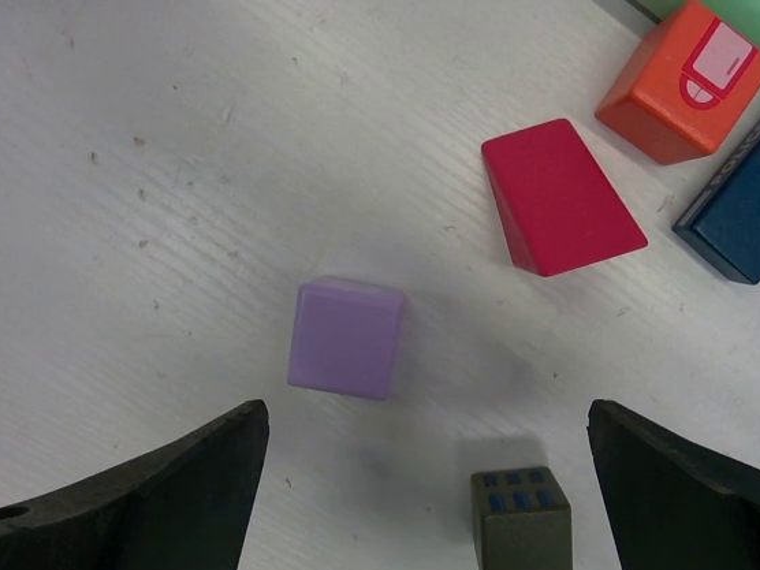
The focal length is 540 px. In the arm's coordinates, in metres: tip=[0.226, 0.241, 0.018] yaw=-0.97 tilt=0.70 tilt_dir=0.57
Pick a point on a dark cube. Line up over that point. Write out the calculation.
Dark cube: at (521, 531)
Spot straight below the gripper: (429, 371)
Gap right in the picture ≈ 0.027 m
Gap up in the picture ≈ -0.043 m
Picture right, in the arm's axes = (cos(yaw), sin(yaw)) = (cos(-0.97), sin(-0.97)) = (0.565, -0.825)
Picture up, in the arm's axes = (-sin(yaw), cos(yaw)) = (0.825, 0.565)
Move = gap right * picture right + gap up * picture up = 0.027 * (0.565, -0.825) + (-0.043) * (0.825, 0.565) = (-0.020, -0.047) m
Target = tip + move = (0.226, 0.241) + (-0.020, -0.047) = (0.206, 0.194) m
Distance to move = sqrt((-0.020)^2 + (-0.047)^2) = 0.051 m
Lined up before the move (within 0.02 m)? 0.051 >= 0.02, so no
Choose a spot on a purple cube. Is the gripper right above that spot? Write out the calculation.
Purple cube: at (346, 338)
Spot straight below the gripper: (429, 371)
Gap right in the picture ≈ -0.023 m
Gap up in the picture ≈ 0.017 m
Picture right, in the arm's axes = (cos(yaw), sin(yaw)) = (cos(-0.97), sin(-0.97)) = (0.565, -0.825)
Picture up, in the arm's axes = (-sin(yaw), cos(yaw)) = (0.825, 0.565)
Move = gap right * picture right + gap up * picture up = -0.023 * (0.565, -0.825) + 0.017 * (0.825, 0.565) = (0.001, 0.029) m
Target = tip + move = (0.226, 0.241) + (0.001, 0.029) = (0.227, 0.270) m
Distance to move = sqrt(0.001^2 + 0.029^2) = 0.029 m
Lined up (within 0.02 m)? 0.029 >= 0.02, so no
